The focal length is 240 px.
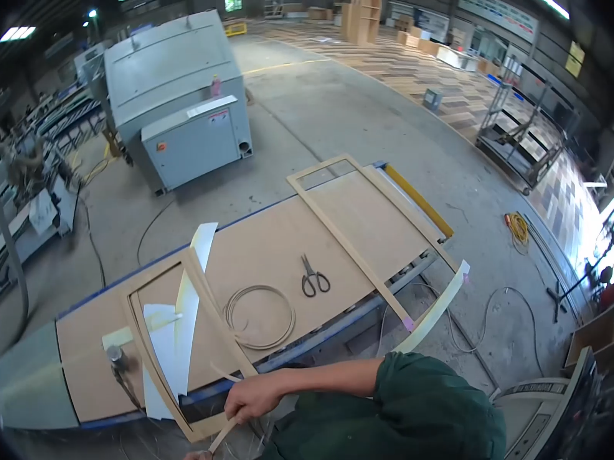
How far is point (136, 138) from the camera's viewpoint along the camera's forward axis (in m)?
1.38

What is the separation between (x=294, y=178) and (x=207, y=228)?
0.54 m

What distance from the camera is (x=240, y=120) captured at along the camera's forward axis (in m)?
1.72

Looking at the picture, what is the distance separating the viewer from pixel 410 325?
857 millimetres

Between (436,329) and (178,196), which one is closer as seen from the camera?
(436,329)

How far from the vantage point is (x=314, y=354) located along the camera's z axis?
1309 millimetres

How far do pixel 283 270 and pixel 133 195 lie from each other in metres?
1.97

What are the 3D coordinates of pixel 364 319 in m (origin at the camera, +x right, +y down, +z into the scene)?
(0.370, 0.573, 1.398)

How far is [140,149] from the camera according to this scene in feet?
4.84

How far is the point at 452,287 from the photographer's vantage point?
3.095ft

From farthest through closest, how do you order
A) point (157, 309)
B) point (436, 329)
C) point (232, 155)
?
point (232, 155)
point (436, 329)
point (157, 309)

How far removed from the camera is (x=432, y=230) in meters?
1.15

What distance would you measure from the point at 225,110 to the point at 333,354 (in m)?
1.84

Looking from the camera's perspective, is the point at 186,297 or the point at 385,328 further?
the point at 385,328

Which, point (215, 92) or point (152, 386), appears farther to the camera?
point (215, 92)

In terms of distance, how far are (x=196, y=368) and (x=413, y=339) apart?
879 mm

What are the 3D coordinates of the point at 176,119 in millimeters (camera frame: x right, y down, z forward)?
(-918, -790, 1349)

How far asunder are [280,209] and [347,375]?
868 millimetres

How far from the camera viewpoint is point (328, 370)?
14.74 inches

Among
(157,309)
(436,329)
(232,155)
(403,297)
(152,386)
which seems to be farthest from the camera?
(232,155)

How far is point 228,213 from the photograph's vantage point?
183.8 cm

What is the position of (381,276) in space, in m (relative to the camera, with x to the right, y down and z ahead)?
(0.329, 0.205, 0.986)

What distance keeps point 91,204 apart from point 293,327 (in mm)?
2666
